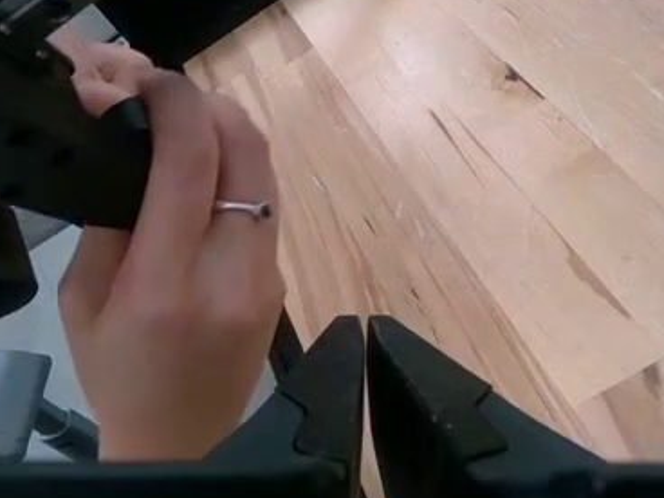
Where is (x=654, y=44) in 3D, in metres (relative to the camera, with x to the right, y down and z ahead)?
(0.175, -0.112, 0.321)

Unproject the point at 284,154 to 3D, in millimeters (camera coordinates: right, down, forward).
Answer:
(-32, -64, 393)

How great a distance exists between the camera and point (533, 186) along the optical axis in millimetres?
309

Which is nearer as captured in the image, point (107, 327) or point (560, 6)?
point (107, 327)

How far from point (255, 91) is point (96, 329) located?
1.001 feet

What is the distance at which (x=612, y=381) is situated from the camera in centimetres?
25.2

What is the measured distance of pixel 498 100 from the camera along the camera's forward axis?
345mm

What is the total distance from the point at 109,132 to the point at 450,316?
195mm

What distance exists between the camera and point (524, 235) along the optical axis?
29.9 centimetres

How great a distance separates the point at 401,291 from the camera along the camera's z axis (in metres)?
0.31

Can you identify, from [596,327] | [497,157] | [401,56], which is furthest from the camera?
[401,56]

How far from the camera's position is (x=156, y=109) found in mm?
163

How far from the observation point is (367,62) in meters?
0.40

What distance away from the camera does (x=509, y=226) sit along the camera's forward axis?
304mm

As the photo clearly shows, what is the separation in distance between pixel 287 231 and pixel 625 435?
0.21 m

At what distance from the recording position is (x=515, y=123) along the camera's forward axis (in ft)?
1.09

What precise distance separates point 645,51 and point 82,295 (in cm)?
31.2

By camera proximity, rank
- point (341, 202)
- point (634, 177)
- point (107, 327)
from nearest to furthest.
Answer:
point (107, 327)
point (634, 177)
point (341, 202)

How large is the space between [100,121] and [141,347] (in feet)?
0.21

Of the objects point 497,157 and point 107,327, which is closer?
point 107,327

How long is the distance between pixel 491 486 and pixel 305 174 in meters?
0.33

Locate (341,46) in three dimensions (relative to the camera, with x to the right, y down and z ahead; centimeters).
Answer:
(0.7, -14.6, 42.1)

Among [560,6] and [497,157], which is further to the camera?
[560,6]
